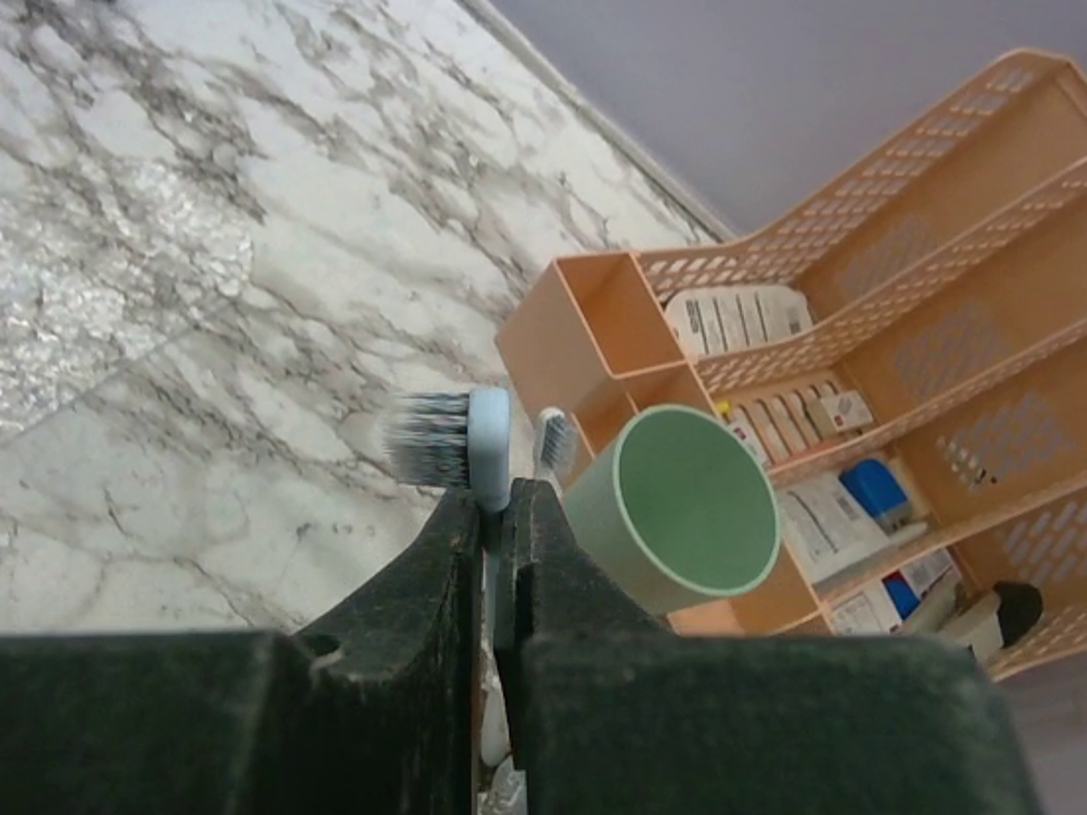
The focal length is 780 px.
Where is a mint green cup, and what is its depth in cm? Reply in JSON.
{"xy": [675, 510], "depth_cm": 38.9}
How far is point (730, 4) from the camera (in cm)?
61.7
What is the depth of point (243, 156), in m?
0.50
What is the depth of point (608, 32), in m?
0.68
